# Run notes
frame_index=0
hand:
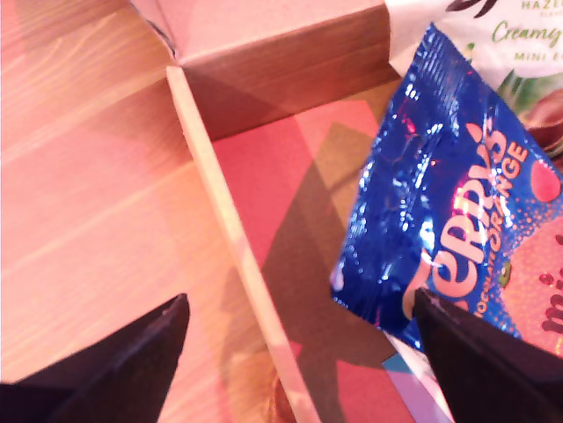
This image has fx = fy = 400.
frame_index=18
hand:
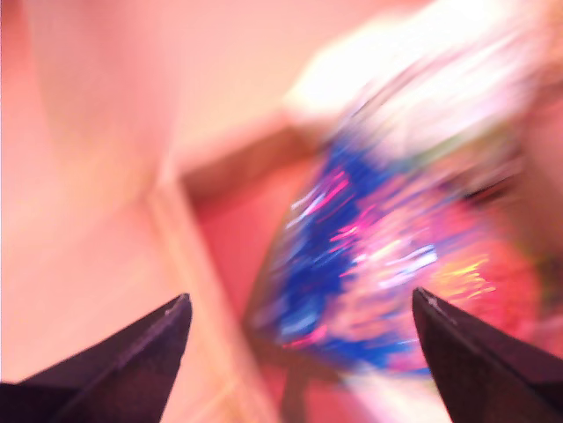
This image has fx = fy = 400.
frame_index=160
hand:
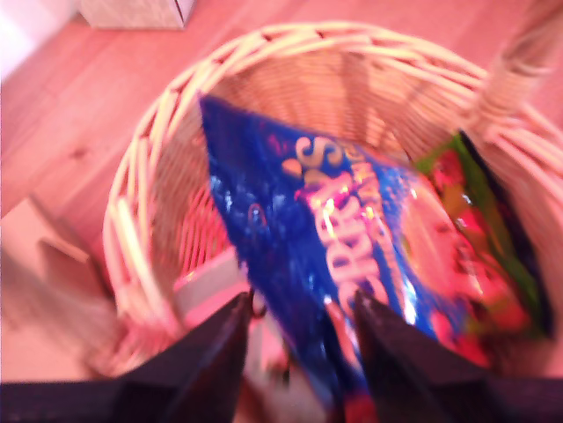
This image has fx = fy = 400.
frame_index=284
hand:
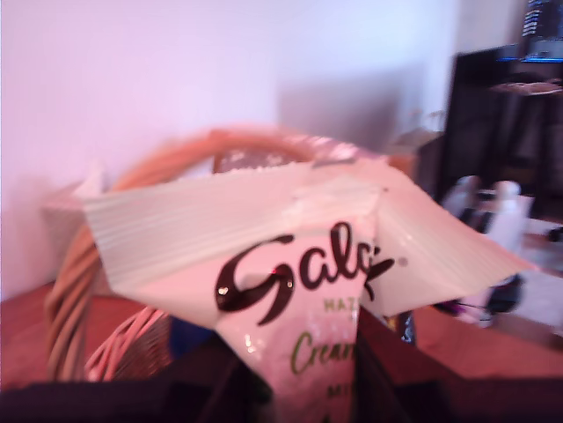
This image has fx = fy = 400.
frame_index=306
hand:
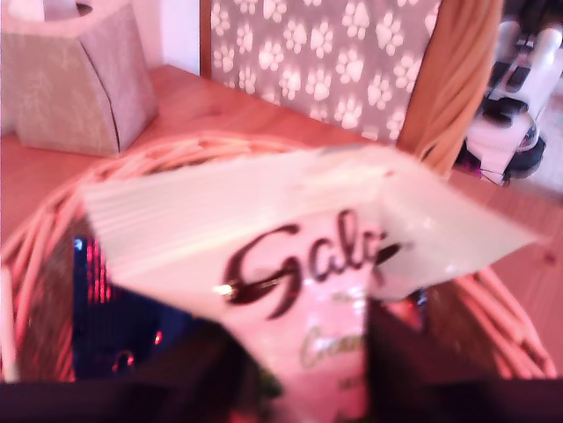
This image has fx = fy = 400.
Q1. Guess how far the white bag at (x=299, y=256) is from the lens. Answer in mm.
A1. Its depth is about 88 millimetres.

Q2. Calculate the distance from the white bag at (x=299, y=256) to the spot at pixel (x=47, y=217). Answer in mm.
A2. About 129 millimetres apart.

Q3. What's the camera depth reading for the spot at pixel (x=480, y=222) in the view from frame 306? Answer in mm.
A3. About 100 millimetres from the camera.

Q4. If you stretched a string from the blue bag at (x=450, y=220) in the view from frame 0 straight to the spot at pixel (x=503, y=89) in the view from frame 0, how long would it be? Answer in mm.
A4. Looks like 73 millimetres.

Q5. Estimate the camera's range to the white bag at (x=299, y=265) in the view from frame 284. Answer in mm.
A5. About 87 millimetres from the camera.

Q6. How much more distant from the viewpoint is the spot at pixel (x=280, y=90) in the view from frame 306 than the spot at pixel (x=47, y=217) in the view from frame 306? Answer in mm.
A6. Depth difference is 328 millimetres.

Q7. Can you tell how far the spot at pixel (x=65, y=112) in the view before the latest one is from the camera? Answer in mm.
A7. Around 521 millimetres.

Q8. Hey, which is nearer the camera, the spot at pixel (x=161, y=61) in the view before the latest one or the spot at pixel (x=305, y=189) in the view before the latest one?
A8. It's the spot at pixel (x=305, y=189) in the view before the latest one.

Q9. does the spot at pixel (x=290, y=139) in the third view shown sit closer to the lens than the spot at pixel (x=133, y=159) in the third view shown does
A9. yes

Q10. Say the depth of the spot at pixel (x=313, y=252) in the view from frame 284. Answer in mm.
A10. That's 88 millimetres.

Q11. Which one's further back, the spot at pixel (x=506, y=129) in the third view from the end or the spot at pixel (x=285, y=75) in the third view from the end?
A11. The spot at pixel (x=285, y=75) in the third view from the end.

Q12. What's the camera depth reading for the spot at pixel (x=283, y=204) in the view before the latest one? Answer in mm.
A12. The camera is 92 millimetres from the spot at pixel (x=283, y=204) in the view before the latest one.

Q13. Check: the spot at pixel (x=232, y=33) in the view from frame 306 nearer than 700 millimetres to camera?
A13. yes

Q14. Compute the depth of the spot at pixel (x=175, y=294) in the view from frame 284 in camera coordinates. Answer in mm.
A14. The spot at pixel (x=175, y=294) in the view from frame 284 sits about 88 millimetres away.

